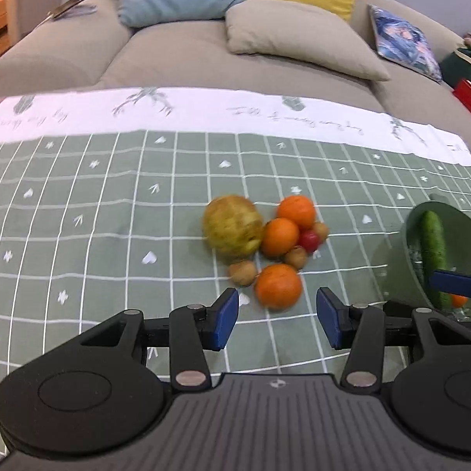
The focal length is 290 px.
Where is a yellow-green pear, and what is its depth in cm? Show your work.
Position in the image: (231, 226)
Edges: (208, 203), (257, 251)
Size in the image = √((257 − 208)² + (251 − 203)²) = 69 px
Physical size ≈ 6.8 cm
Depth = focal length × physical size ÷ size in the image = 290 × 6.8 ÷ 69 = 28.6 cm
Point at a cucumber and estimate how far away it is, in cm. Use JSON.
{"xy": [433, 249], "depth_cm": 32.6}
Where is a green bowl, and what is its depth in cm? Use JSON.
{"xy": [467, 237], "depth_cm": 35.5}
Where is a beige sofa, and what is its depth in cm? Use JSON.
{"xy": [197, 54], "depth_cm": 59.2}
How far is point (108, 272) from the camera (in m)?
0.26
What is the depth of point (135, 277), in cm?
26.8
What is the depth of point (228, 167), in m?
0.40
